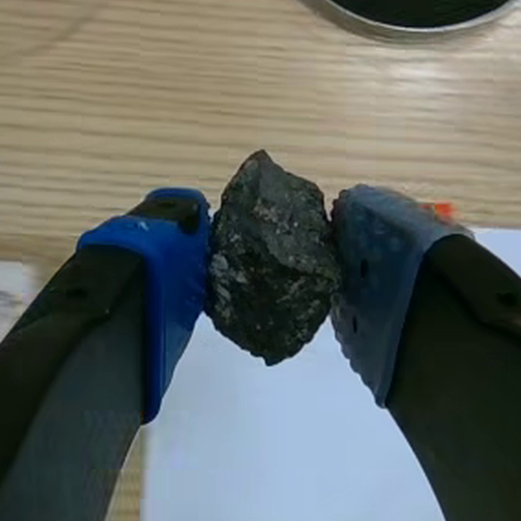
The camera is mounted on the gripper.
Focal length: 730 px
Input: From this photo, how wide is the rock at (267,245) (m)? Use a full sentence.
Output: The width across the rock at (267,245) works out to 0.025 m.
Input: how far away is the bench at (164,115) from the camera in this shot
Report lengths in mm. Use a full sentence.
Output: From where the picture was taken, the bench at (164,115) is about 210 mm away.
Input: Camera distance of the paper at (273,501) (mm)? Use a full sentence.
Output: From the viewpoint of this photo, the paper at (273,501) is 200 mm away.
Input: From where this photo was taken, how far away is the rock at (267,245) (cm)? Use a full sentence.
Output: The rock at (267,245) sits 12.1 cm from the camera.
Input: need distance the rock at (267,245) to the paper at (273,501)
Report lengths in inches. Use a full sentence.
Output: The paper at (273,501) lies at a distance from the rock at (267,245) of about 4.3 in.
